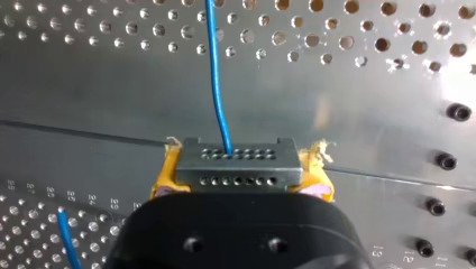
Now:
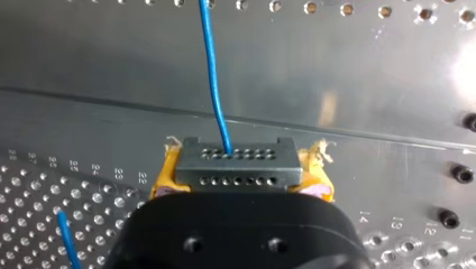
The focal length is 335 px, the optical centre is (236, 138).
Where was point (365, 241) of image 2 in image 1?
hidden
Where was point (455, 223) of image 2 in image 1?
[430, 252]
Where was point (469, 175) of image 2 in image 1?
[441, 208]
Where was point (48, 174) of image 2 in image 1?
[46, 203]
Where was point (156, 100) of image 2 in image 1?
[151, 135]
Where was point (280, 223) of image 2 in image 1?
on the gripper
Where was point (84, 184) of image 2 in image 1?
[81, 213]
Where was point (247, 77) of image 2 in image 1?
[237, 116]
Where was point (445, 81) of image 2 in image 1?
[417, 123]
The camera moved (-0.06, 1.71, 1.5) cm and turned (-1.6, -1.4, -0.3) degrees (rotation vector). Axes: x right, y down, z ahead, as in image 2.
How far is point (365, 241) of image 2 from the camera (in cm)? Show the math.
Match in image 1: hidden, so can't triangulate
Depth: about 22.4 cm
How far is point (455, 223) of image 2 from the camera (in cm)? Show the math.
Match in image 1: (430, 252)
Lens distortion: small
Corrected for the turn = (430, 252) rotated by (1.6, 1.4, 0.3) degrees = (439, 244)
Disparity in y = 244 - 223 = 21 px
Pixels from centre = 244 - 138 = 106 px
Depth = (focal length * move down - pixels from centre * move ahead) / disparity = (335 * 1.71 - 106 * 1.5) / 21 = (572.85 - 159) / 21 = 413.85 / 21 = 19.7 cm
